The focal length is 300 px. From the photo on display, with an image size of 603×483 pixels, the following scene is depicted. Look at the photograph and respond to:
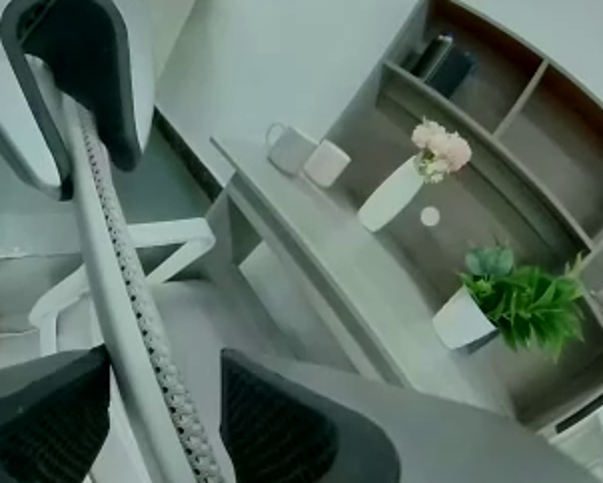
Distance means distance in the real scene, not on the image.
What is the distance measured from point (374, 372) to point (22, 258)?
0.788 metres

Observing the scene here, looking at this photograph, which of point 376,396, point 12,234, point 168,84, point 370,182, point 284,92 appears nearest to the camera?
point 376,396

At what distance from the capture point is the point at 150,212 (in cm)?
94.6

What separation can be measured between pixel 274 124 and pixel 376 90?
40.3 centimetres

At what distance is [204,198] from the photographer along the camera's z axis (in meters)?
1.224

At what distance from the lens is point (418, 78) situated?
0.692m

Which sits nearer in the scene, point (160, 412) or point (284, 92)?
point (160, 412)

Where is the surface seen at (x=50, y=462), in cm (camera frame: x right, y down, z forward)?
(-5.8, 6.3, 5.2)

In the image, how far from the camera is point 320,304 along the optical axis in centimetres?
56.1

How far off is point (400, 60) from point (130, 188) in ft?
3.095

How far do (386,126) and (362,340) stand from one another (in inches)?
23.83

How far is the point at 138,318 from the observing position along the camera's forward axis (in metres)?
0.098

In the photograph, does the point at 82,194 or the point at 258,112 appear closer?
the point at 82,194

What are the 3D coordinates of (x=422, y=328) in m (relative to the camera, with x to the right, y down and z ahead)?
(0.240, 0.166, 0.620)

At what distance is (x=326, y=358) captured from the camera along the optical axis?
986mm

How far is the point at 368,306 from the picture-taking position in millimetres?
527

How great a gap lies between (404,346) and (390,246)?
0.342 metres

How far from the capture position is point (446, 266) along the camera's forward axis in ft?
2.818

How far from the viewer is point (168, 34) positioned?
896 mm

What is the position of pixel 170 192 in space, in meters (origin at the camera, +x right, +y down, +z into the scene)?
(-0.497, -0.190, 1.087)

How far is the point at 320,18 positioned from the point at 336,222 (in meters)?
0.733

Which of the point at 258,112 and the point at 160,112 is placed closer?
the point at 258,112

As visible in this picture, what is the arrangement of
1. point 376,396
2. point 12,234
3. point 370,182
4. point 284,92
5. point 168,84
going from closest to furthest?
point 376,396
point 12,234
point 370,182
point 284,92
point 168,84
